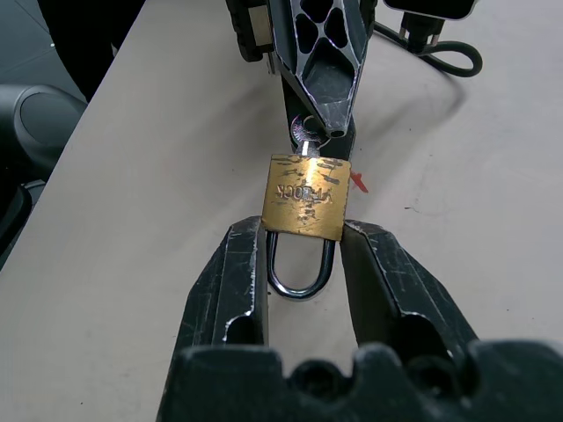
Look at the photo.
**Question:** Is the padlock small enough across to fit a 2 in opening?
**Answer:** yes

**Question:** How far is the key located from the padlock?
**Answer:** 0.9 in

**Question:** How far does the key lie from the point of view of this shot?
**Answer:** 4.6 in

